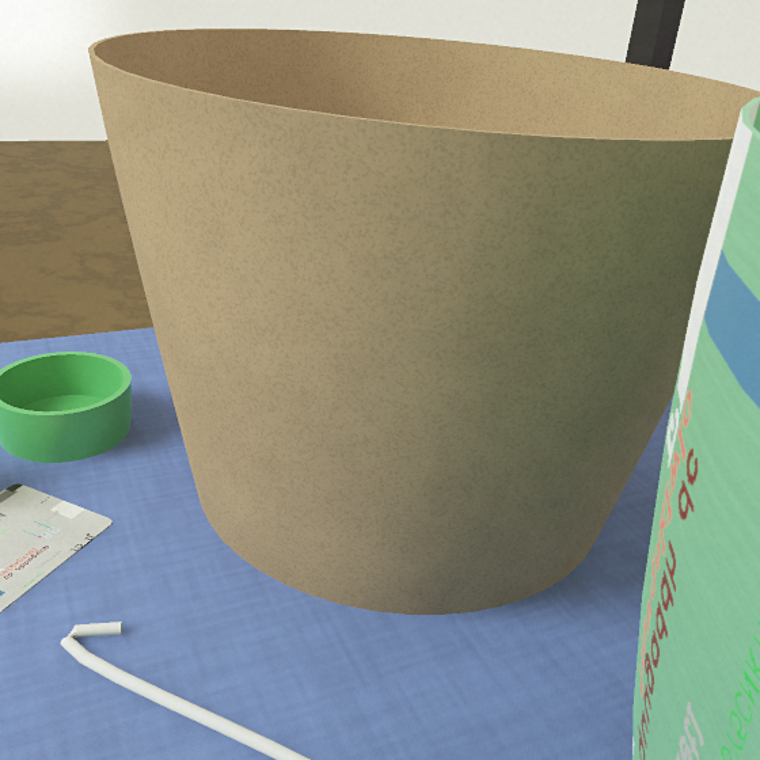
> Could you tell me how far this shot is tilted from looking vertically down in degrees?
63 deg
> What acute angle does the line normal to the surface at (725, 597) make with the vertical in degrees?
86 deg
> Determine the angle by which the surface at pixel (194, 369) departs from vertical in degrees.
10 deg
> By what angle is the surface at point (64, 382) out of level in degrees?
85 deg
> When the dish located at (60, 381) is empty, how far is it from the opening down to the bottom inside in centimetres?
2.3 cm
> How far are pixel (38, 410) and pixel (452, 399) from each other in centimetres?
25.2 cm
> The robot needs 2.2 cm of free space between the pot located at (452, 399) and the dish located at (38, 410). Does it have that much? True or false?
True
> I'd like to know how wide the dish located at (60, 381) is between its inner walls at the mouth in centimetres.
5.8 cm
